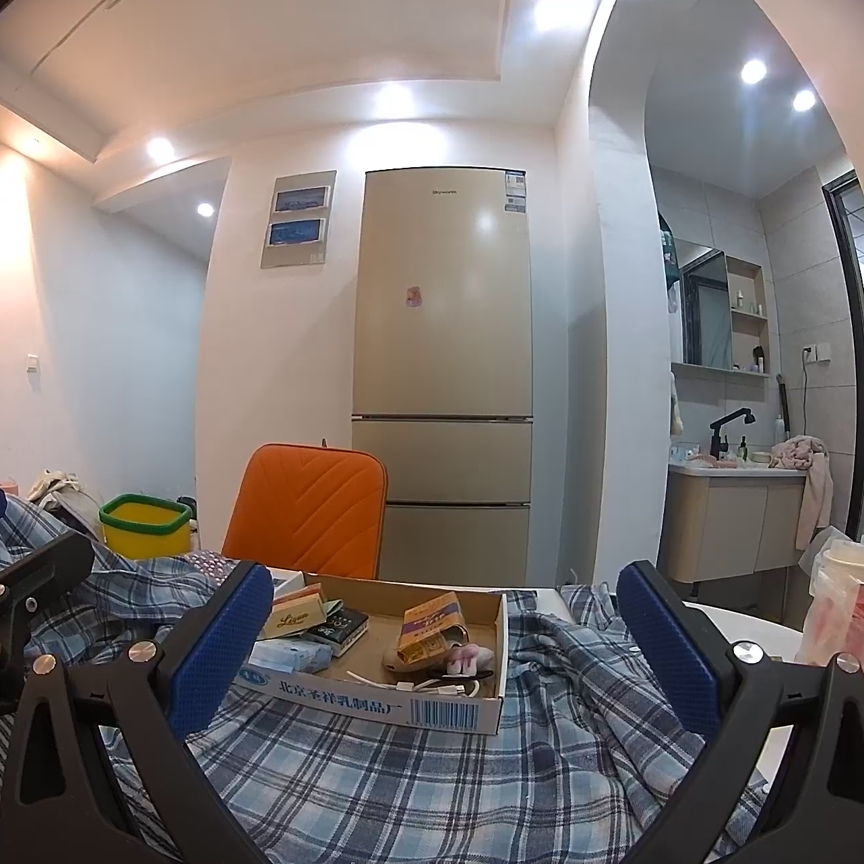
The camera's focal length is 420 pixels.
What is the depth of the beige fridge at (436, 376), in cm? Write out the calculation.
Real size ≈ 50.5 cm
Edges: (354, 376), (531, 376)
Size in the image = 531 - 354 = 177 px
Distance from the camera = focal length × real size / size in the image = 420 × 50.5 / 177 = 119.8 cm
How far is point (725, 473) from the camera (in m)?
1.196
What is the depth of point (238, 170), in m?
1.628
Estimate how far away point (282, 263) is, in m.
1.642
